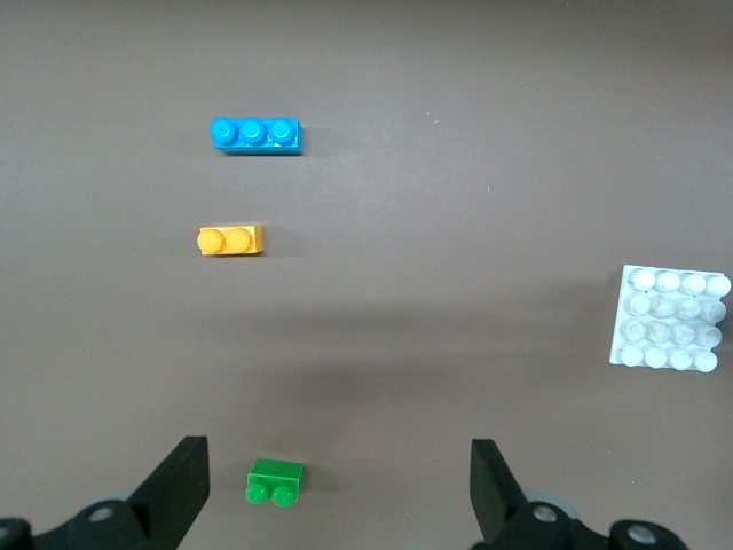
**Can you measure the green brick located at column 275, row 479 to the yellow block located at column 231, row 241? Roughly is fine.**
They're about 29 cm apart.

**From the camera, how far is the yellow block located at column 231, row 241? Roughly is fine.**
Roughly 49 cm.

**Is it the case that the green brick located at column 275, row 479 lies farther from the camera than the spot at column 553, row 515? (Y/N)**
Y

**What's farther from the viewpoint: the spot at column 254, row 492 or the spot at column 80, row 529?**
The spot at column 254, row 492.

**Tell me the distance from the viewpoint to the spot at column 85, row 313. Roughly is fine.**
Roughly 55 cm.

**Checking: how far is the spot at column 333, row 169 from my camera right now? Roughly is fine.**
53 cm, roughly.

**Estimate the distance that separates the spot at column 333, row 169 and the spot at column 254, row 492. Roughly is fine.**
They're about 40 cm apart.

